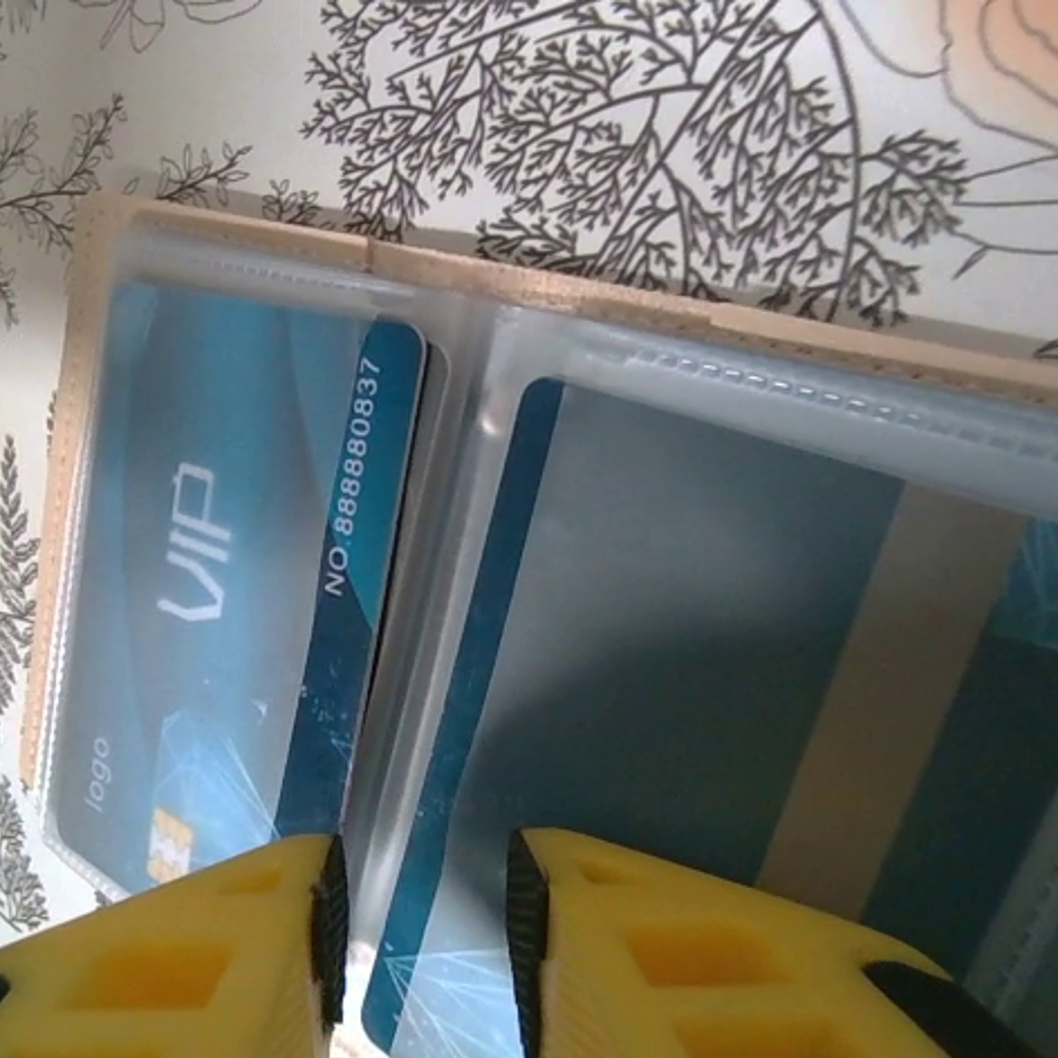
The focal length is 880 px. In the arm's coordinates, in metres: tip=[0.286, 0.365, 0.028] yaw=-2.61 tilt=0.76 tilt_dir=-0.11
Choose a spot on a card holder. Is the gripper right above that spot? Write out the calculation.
Card holder: pixel (760, 592)
Where the gripper would land: (466, 852)
Error right in the picture ~ 0.032 m
Error up in the picture ~ 0.030 m
Picture right, in the arm's axes = (cos(yaw), sin(yaw)) = (cos(-2.61), sin(-2.61)) = (-0.862, -0.507)
Picture up, in the arm's axes = (-sin(yaw), cos(yaw)) = (0.507, -0.862)
Move = error right * picture right + error up * picture up = 0.032 * (-0.862, -0.507) + 0.030 * (0.507, -0.862) = (-0.012, -0.042) m
Goal = tip + move = (0.286, 0.365) + (-0.012, -0.042) = (0.274, 0.323) m
Length of the move = sqrt((-0.012)**2 + (-0.042)**2) = 0.044 m
Lined up (within 0.02 m)? 0.044 >= 0.02, so no
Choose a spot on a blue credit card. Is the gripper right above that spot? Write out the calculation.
Blue credit card: pixel (252, 420)
Where the gripper would land: (466, 852)
Error right in the picture ~ -0.028 m
Error up in the picture ~ 0.050 m
Picture right, in the arm's axes = (cos(yaw), sin(yaw)) = (cos(-2.61), sin(-2.61)) = (-0.862, -0.507)
Picture up, in the arm's axes = (-sin(yaw), cos(yaw)) = (0.507, -0.862)
Move = error right * picture right + error up * picture up = -0.028 * (-0.862, -0.507) + 0.050 * (0.507, -0.862) = (0.049, -0.029) m
Goal = tip + move = (0.286, 0.365) + (0.049, -0.029) = (0.335, 0.336) m
Length of the move = sqrt(0.049**2 + (-0.029)**2) = 0.057 m
Lined up (within 0.02 m)? 0.057 >= 0.02, so no
